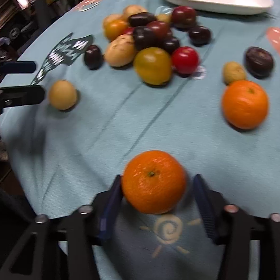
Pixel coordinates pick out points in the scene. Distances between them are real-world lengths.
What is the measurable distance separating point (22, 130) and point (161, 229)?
212mm

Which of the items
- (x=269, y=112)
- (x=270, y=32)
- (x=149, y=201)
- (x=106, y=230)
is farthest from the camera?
(x=270, y=32)

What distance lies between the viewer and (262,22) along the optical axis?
0.519 ft

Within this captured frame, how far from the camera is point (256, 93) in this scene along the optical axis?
0.098m

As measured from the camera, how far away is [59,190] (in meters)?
0.141

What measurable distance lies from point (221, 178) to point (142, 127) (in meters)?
0.081

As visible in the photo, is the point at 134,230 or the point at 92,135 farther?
the point at 92,135

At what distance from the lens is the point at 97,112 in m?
0.160

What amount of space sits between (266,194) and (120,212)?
0.408 feet

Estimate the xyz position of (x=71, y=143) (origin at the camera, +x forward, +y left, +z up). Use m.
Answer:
(0.155, 0.071, -0.003)

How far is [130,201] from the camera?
3.99 inches

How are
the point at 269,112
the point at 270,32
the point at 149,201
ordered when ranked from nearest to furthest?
the point at 149,201 < the point at 269,112 < the point at 270,32

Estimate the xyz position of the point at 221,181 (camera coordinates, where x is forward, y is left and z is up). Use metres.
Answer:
(0.113, -0.065, -0.033)

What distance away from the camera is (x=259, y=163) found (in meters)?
0.109

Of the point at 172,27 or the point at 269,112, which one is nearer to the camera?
the point at 269,112

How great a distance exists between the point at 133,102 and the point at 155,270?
155mm

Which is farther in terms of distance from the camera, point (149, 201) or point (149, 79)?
point (149, 79)

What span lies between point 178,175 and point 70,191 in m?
0.102

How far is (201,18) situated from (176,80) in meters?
0.140

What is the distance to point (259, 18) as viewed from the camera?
0.163 m

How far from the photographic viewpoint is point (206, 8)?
17.9cm

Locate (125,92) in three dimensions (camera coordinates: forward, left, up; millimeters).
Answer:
(161, 16, 49)

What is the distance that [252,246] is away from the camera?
0.087 m
